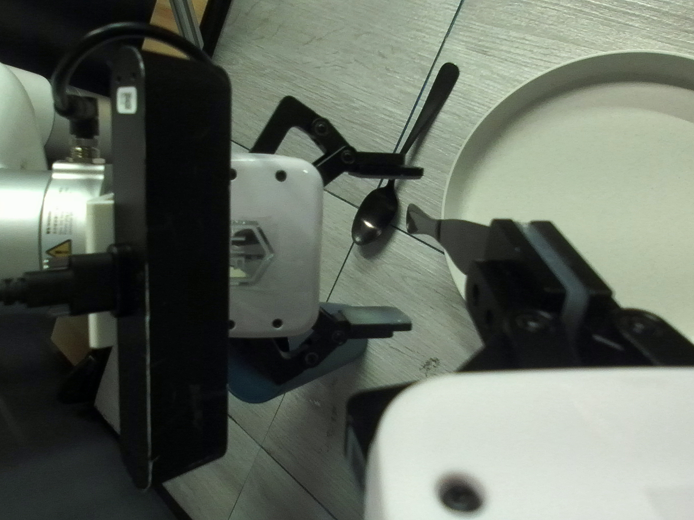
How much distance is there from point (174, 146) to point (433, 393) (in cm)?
13.7

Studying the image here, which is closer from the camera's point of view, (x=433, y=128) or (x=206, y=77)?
(x=206, y=77)

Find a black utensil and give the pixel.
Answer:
(456, 236)

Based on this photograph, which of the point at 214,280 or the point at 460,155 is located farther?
the point at 460,155

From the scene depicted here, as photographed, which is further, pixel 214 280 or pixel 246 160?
pixel 246 160

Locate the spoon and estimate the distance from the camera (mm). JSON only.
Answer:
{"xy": [376, 214], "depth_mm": 533}

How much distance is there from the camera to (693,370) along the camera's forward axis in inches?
3.37

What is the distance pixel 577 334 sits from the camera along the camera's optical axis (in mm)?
124

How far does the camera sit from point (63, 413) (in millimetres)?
784

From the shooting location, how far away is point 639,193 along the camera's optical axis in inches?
16.71

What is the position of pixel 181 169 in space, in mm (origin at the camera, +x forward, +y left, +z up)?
(182, 59, 32)

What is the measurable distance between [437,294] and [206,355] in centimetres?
34.0

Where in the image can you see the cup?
[263,386]

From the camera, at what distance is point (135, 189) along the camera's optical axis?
0.593 feet

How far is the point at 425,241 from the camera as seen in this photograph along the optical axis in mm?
519

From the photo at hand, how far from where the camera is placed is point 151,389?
18.9cm

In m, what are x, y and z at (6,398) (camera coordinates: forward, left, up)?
(0.760, 0.520, -0.212)

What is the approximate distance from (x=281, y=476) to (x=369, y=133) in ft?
1.33

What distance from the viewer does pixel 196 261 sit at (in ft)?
0.63

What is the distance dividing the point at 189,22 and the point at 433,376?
0.50 m
